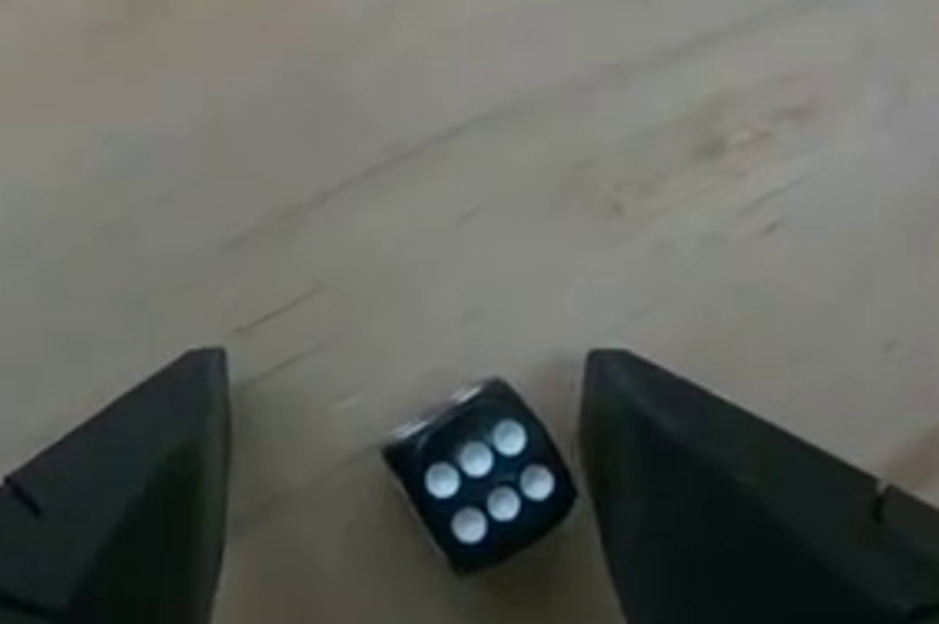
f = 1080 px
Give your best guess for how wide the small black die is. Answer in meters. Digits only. 0.014
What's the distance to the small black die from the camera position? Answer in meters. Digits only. 0.098
